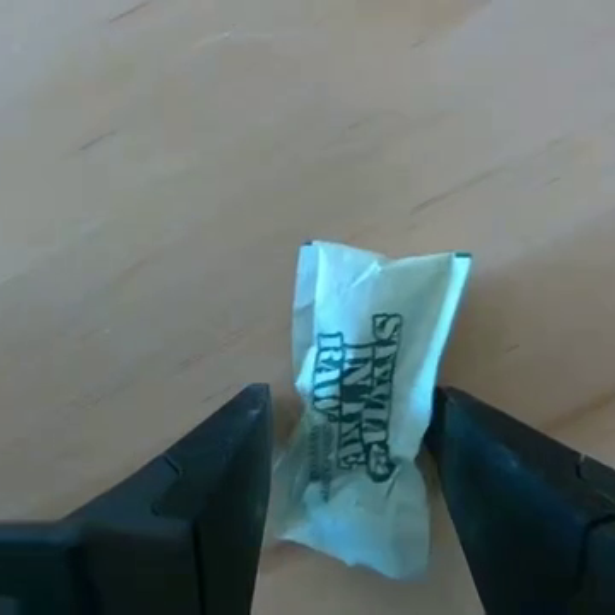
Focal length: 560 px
Seen from the gripper's frame, the fingertips reach the white sachet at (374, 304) by moving 0.001 m right, 0.026 m up and 0.013 m back.
